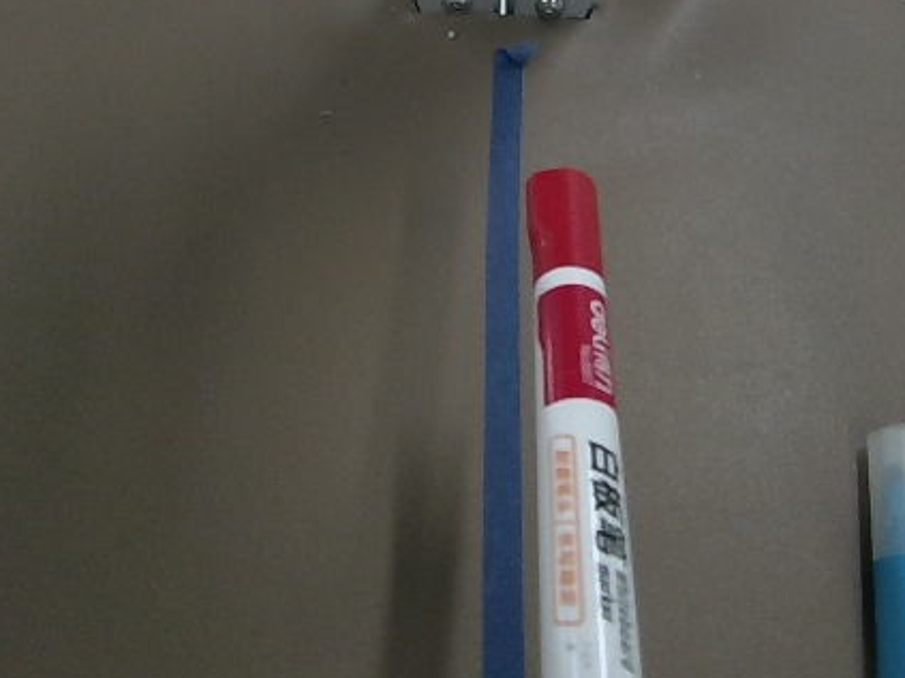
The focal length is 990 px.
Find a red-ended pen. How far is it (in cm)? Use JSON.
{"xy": [589, 608], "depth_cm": 15.3}
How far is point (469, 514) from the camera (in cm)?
25.9
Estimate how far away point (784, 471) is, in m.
0.271
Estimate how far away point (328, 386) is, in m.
0.276
